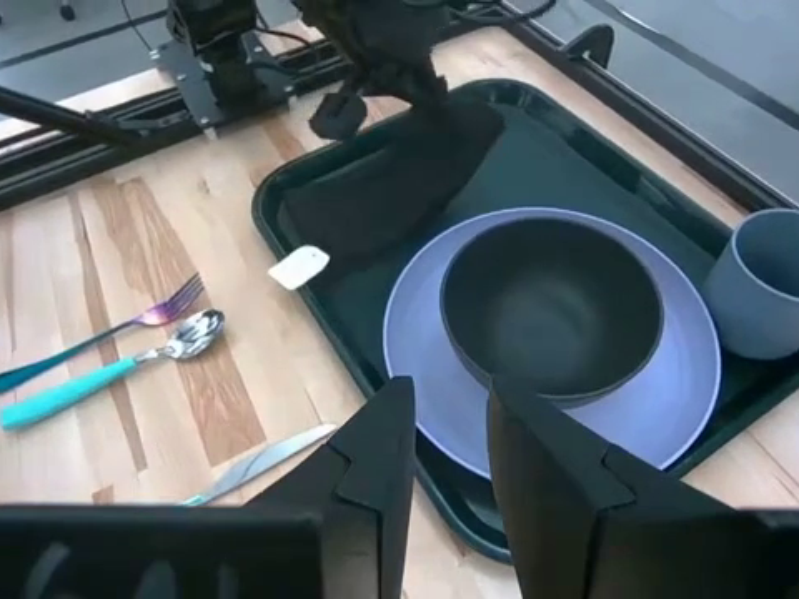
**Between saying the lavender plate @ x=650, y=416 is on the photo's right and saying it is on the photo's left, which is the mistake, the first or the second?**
the second

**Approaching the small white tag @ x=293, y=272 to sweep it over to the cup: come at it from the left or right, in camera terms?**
left

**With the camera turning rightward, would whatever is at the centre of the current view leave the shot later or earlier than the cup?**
earlier

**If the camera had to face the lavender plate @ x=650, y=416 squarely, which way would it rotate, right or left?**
right

